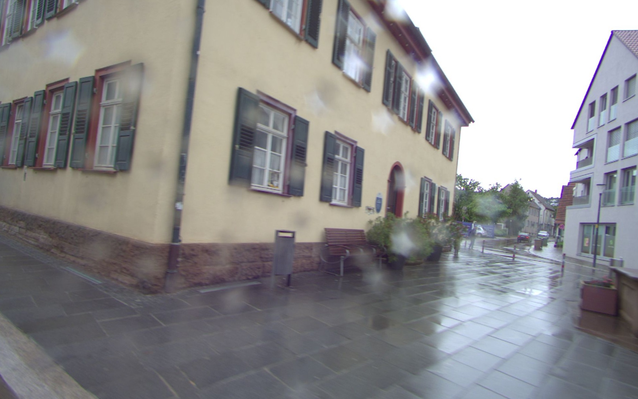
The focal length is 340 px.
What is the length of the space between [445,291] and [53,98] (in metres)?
12.4

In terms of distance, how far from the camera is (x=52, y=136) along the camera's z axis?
6.97m

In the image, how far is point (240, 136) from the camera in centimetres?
552

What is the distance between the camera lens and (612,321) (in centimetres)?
685

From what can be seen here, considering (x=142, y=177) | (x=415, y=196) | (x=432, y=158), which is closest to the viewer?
(x=142, y=177)

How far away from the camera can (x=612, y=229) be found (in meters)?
24.0

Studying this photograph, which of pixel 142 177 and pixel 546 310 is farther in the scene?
pixel 546 310

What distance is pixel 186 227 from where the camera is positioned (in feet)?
16.0

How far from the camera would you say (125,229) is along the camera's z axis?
484 centimetres

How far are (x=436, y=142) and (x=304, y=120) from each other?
986 centimetres

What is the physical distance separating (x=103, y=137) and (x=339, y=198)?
521 cm

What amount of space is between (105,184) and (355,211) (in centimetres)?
579

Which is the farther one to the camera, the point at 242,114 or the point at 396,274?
the point at 396,274

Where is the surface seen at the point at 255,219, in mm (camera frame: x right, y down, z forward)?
(-1128, 345, 6017)

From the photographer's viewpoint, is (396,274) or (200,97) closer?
(200,97)

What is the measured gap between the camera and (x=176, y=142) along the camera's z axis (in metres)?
4.71

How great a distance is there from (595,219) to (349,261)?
25.3 meters

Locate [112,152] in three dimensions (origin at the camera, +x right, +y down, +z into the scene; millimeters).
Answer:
(-3399, -744, 5597)

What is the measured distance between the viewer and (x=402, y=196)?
1228 centimetres

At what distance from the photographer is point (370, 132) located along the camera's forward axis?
968cm

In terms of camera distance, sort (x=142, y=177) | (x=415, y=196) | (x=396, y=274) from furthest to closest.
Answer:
(x=415, y=196) > (x=396, y=274) > (x=142, y=177)

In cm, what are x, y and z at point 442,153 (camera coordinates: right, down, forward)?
(579, -207, 1612)

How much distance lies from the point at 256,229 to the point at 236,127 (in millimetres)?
1731
